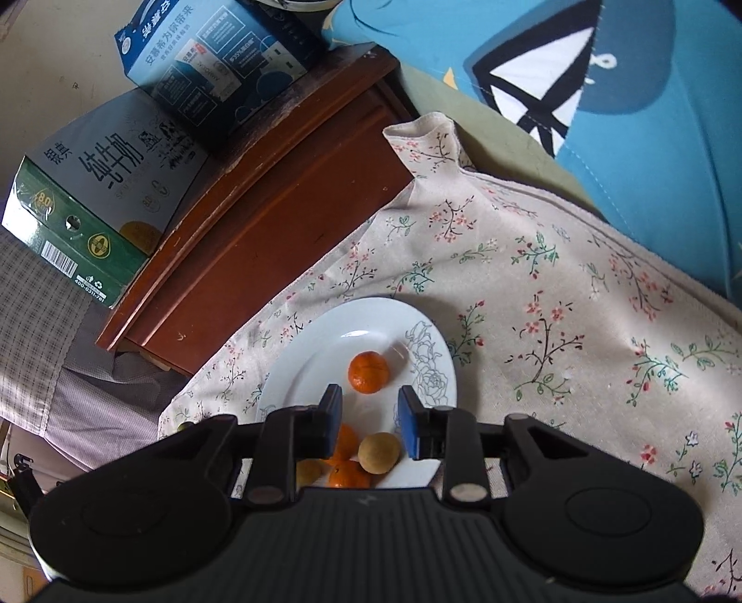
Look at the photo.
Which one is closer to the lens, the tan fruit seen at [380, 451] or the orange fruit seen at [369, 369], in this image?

The tan fruit is closer.

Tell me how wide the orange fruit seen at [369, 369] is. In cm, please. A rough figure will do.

I'd say 3 cm.

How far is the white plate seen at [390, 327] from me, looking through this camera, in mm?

285 mm, roughly.

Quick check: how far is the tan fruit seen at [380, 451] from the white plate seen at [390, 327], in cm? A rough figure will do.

Approximately 11 cm.

